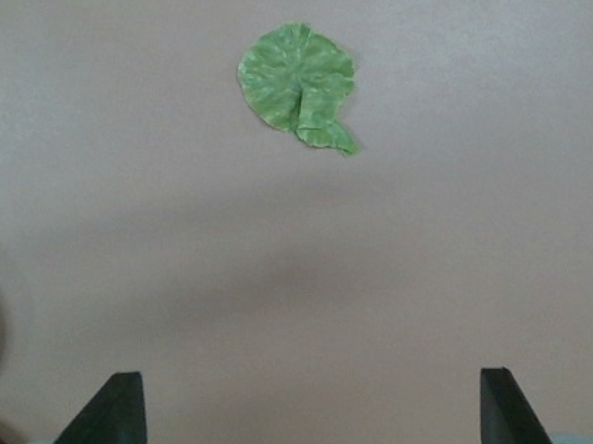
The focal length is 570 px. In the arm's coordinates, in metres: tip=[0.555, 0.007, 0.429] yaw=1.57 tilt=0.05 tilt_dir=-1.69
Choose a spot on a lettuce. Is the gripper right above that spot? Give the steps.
Lettuce: pixel (300, 84)
Where the gripper would land: (356, 182)
Error right in the picture ~ -0.056 m
Error up in the picture ~ 0.100 m
Picture right, in the arm's axes = (cos(yaw), sin(yaw)) = (cos(1.57), sin(1.57)) = (0.001, 1.000)
Picture up, in the arm's axes = (-sin(yaw), cos(yaw)) = (-1.000, 0.001)
Move = error right * picture right + error up * picture up = -0.056 * (0.001, 1.000) + 0.100 * (-1.000, 0.001) = (-0.100, -0.056) m
New position = tip + move = (0.555, 0.007) + (-0.100, -0.056) = (0.455, -0.049) m
Length of the move = sqrt((-0.100)**2 + (-0.056)**2) = 0.115 m
Lined up (within 0.02 m)? 0.115 >= 0.02, so no
